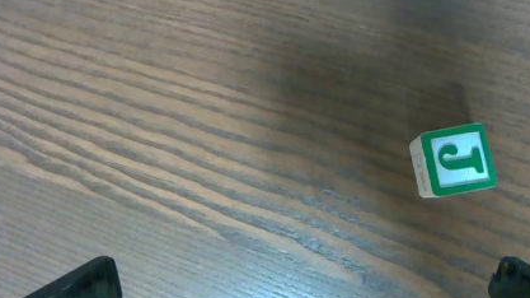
How much farther forward along the gripper's pointing direction is the green block at (453, 159) than the fingertips? Measure in centimeters. No need to be exact. Leave out the unit.
Answer: 9
Where's the green block at (453, 159) relative to the claw, left or right?
Answer: right
